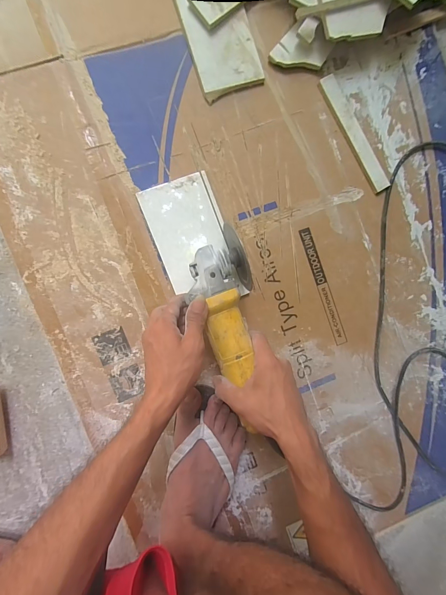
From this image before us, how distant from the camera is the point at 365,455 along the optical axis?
51.1 cm

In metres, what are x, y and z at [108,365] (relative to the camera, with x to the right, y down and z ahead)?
(-0.175, 0.104, 0.455)

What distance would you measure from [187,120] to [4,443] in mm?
548

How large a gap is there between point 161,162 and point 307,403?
1.478 ft

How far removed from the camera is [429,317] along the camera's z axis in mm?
516

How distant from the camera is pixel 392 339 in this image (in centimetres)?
51.1

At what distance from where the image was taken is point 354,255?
0.497m

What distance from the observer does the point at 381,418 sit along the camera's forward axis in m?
0.512

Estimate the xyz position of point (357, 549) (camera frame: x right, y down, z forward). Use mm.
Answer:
(141, 263, 311)

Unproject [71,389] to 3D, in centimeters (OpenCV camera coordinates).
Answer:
(-22.7, 13.8, 44.7)

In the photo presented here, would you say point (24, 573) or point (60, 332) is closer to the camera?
point (24, 573)

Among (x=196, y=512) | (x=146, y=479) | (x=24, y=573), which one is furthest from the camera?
(x=146, y=479)

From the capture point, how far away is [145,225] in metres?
0.450

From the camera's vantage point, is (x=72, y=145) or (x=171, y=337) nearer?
(x=171, y=337)

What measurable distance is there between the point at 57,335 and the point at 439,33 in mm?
811

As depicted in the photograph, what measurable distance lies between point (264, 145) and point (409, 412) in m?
0.514

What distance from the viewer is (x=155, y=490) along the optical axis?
0.473 metres

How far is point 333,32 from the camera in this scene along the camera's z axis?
42.7 cm

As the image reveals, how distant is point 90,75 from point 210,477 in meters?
0.605

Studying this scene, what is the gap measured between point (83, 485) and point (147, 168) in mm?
408

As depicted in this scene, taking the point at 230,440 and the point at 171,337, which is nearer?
the point at 171,337

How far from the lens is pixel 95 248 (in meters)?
0.447

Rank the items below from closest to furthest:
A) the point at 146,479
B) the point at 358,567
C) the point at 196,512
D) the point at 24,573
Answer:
the point at 24,573
the point at 358,567
the point at 196,512
the point at 146,479
